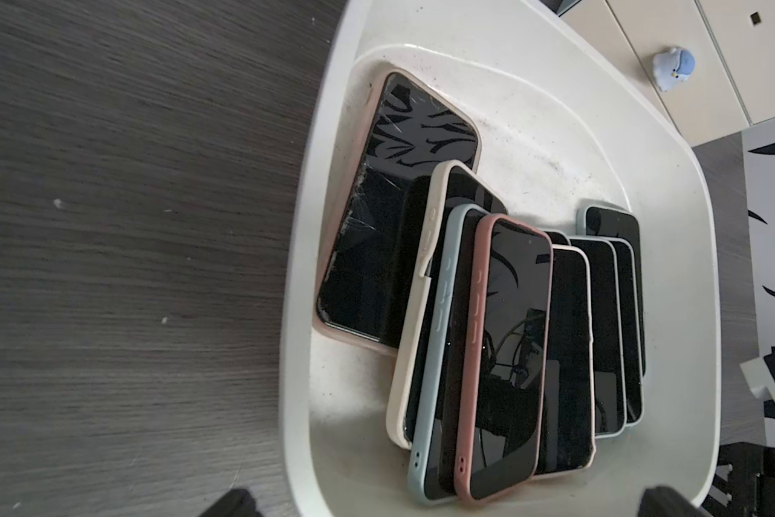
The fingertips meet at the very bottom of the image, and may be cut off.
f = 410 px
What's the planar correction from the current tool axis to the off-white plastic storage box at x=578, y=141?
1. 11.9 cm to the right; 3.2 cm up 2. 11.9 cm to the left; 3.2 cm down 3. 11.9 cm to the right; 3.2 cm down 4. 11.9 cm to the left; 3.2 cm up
1
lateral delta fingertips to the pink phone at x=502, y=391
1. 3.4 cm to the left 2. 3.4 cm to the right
2
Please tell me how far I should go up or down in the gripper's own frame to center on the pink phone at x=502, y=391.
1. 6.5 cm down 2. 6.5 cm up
1
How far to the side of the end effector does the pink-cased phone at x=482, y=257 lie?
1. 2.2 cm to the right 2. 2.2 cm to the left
1
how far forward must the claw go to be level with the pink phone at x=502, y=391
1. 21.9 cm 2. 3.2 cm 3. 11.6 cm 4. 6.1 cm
3
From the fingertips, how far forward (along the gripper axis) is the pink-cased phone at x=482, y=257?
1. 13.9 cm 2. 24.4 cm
1
